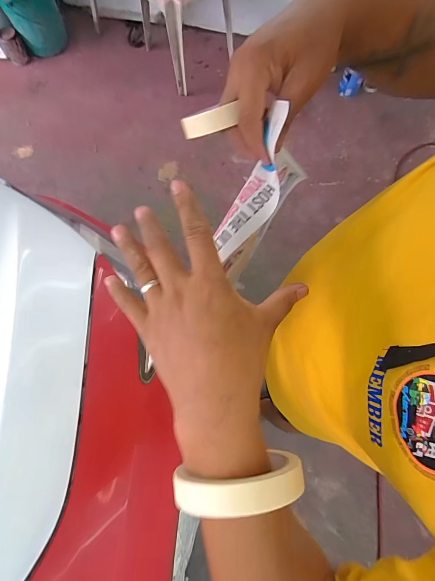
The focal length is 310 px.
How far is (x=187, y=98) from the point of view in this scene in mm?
1798

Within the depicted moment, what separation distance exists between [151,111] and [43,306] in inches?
64.44

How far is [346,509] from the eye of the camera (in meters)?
1.225

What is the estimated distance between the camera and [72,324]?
2.212 feet

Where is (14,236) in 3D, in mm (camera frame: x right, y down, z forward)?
(-444, -114, 683)

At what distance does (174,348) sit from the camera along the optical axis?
224 mm

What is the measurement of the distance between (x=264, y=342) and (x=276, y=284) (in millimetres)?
1184

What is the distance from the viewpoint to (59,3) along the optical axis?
200.4 cm

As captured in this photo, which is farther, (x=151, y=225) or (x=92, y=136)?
(x=92, y=136)

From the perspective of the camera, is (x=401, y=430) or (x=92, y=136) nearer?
(x=401, y=430)

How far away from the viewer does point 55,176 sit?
5.722ft

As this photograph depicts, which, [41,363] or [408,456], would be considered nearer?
[408,456]

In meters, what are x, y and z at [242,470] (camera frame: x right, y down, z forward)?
(0.017, 0.122, 0.197)

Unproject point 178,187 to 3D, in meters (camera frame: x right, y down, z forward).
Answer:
(-0.031, -0.080, 0.249)

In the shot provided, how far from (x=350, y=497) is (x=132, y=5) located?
2891 mm

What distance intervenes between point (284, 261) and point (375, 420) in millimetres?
1227

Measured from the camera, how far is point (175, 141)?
70.02 inches

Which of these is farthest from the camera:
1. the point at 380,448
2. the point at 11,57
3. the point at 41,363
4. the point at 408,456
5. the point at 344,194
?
the point at 11,57

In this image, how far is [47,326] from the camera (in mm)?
648

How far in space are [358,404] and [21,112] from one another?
7.187ft

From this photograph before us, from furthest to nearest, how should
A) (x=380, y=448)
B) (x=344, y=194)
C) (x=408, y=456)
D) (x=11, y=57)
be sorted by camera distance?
(x=11, y=57), (x=344, y=194), (x=380, y=448), (x=408, y=456)

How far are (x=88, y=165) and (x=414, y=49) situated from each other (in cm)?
176.1

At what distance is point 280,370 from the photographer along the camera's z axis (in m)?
0.474
